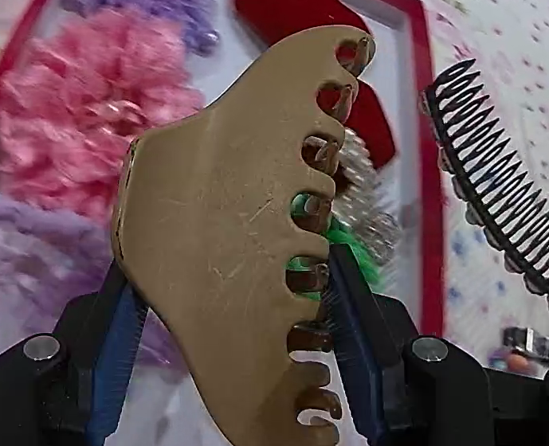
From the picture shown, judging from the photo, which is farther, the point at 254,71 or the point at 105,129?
the point at 105,129

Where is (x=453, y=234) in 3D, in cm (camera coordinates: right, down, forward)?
(10.5, 1.0, 27.7)

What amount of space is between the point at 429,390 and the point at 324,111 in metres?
0.075

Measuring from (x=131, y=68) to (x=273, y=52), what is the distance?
8.1 centimetres

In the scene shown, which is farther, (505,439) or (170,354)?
(170,354)

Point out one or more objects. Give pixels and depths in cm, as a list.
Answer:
- red clip (282, 5): 24.8 cm
- red-rimmed tray (421, 52): 28.1 cm

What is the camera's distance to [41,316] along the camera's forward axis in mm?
163

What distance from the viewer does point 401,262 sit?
0.250m

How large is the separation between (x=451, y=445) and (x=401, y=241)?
0.647 ft

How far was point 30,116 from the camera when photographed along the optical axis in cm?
16.2

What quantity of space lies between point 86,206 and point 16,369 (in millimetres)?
102

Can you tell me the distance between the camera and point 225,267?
10.5 cm

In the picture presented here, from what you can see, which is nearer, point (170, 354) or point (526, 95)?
point (170, 354)

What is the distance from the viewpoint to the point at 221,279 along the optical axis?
105 mm

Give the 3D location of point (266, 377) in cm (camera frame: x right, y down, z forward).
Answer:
(-0.1, 3.5, 10.6)

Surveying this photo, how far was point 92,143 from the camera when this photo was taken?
16.8cm

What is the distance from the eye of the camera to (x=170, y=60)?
181mm

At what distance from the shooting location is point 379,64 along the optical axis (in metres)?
0.291
